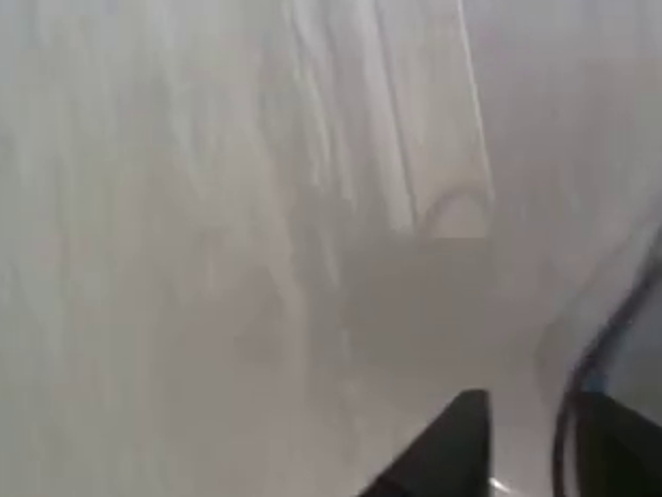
Is the surface at (x=420, y=339) more distant from the camera than 0.35 metres?
[A] Yes
[B] No
-> B
The surface at (x=159, y=352) is how far from the camera?
[A] 0.139 metres
[B] 0.370 metres
[C] 0.604 metres
[D] 0.226 metres
-> D
How far does the camera sit from the surface at (x=555, y=418)?
[A] 0.206 metres
[B] 0.125 metres
[C] 0.338 metres
-> A
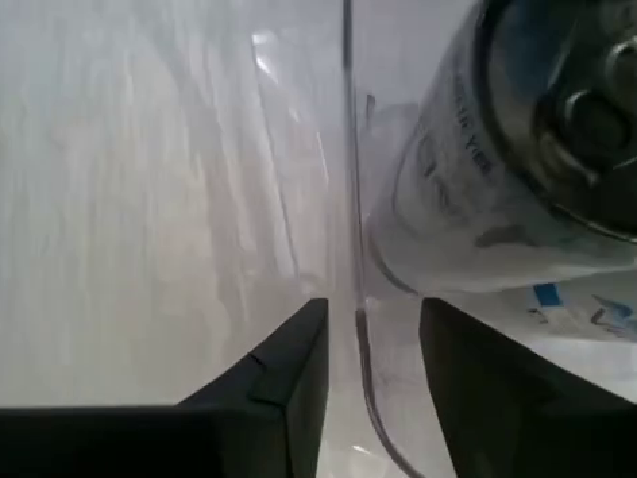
Is the surface at (x=400, y=286) more distant from the camera than 0.11 metres?
[A] Yes
[B] No
-> A
The surface at (x=278, y=293) is how far from the camera?
[A] 0.022 metres
[B] 0.217 metres
[C] 0.101 metres
[D] 0.047 metres
-> B
How far does the camera sit from the surface at (x=34, y=26)?
[A] 0.241 metres
[B] 0.402 metres
-> A
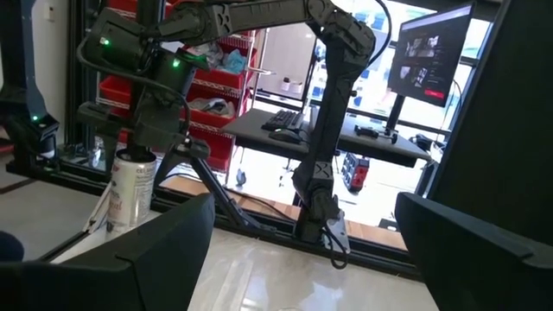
Is the surface at (x=408, y=229) more distant from the camera than 0.049 metres?
[A] No
[B] Yes
-> B
The surface at (x=454, y=48) is how far from the camera?
[A] 0.396 metres
[B] 0.868 metres
-> B
How far does the camera sit from the surface at (x=386, y=192)?
[A] 3.086 metres
[B] 2.058 metres
-> A
